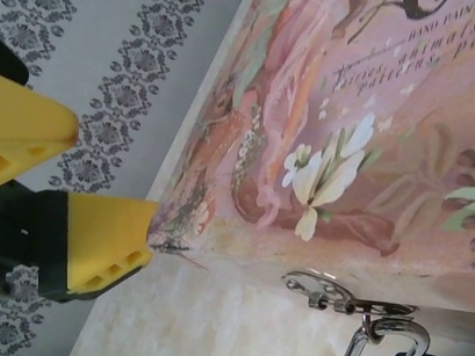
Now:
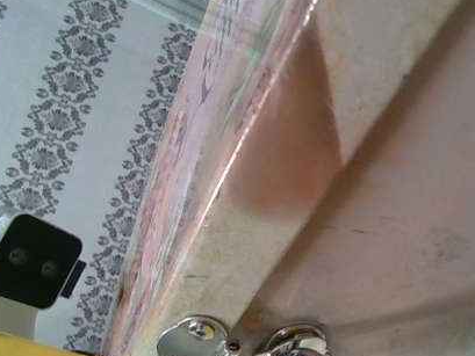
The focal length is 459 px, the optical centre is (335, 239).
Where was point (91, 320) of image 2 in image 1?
hidden
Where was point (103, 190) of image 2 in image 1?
[85, 88]
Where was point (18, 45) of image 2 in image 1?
out of view
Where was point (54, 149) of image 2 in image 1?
[36, 28]
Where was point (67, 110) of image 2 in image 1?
out of view
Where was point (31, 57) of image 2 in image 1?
out of view
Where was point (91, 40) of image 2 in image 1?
out of view
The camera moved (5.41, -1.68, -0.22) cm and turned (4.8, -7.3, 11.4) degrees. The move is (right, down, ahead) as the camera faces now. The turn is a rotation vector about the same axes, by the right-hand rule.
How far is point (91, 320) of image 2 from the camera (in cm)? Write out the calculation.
Same point in image 1: hidden, so can't triangulate
Estimated depth: about 65.1 cm
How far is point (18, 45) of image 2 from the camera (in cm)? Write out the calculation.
Same point in image 1: out of view, so can't triangulate
Estimated depth: about 63.0 cm
